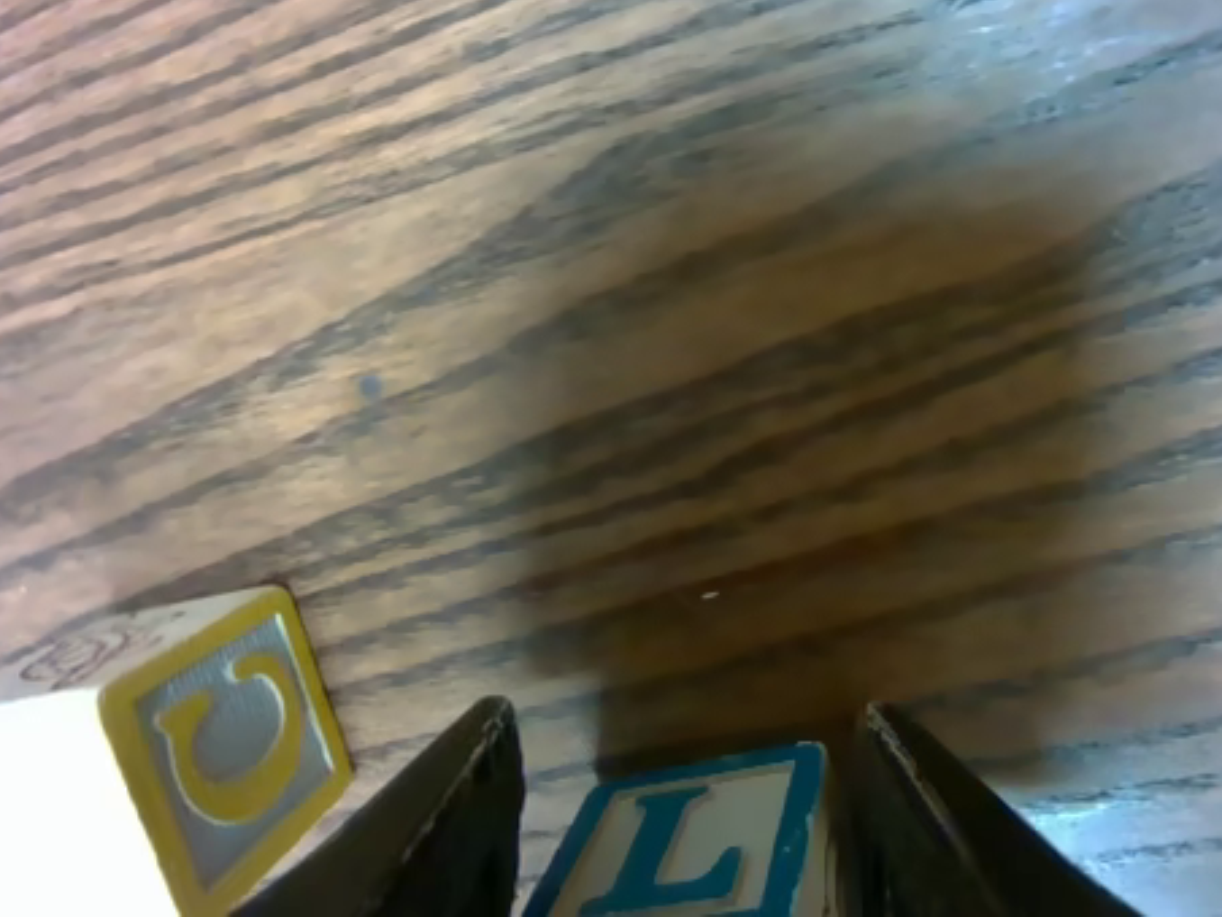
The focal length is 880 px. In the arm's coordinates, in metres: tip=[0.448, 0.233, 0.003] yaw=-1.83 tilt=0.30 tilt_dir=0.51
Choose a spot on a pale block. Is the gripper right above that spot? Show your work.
Pale block: at (698, 837)
Going straight down, the gripper lands at: (695, 707)
Error right in the image ≈ 0.004 m
Error up in the image ≈ -0.004 m
Image right, in the arm's axes = (cos(yaw), sin(yaw)) = (cos(-1.83), sin(-1.83)) = (-0.256, -0.967)
Image up, in the arm's axes = (-sin(yaw), cos(yaw)) = (0.967, -0.256)
Move = error right × image right + error up × image up = 0.004 × (-0.256, -0.967) + (-0.004) × (0.967, -0.256) = (-0.005, -0.003) m
Target = tip + move = (0.448, 0.233) + (-0.005, -0.003) = (0.443, 0.230) m
Distance to move = √((-0.005)² + (-0.003)²) = 0.006 m
Lined up (within 0.02 m)? 0.006 < 0.02, so yes
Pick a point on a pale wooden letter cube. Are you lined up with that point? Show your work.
Pale wooden letter cube: at (128, 769)
Going straight down, the gripper lands at: (695, 707)
Error right in the image ≈ -0.052 m
Error up in the image ≈ 0.003 m
Image right, in the arm's axes = (cos(yaw), sin(yaw)) = (cos(-1.83), sin(-1.83)) = (-0.256, -0.967)
Image up, in the arm's axes = (-sin(yaw), cos(yaw)) = (0.967, -0.256)
Move = error right × image right + error up × image up = -0.052 × (-0.256, -0.967) + 0.003 × (0.967, -0.256) = (0.016, 0.050) m
Target = tip + move = (0.448, 0.233) + (0.016, 0.050) = (0.464, 0.283) m
Distance to move = √(0.016² + 0.050²) = 0.052 m
Lined up (within 0.02 m)? 0.052 ≥ 0.02, so no
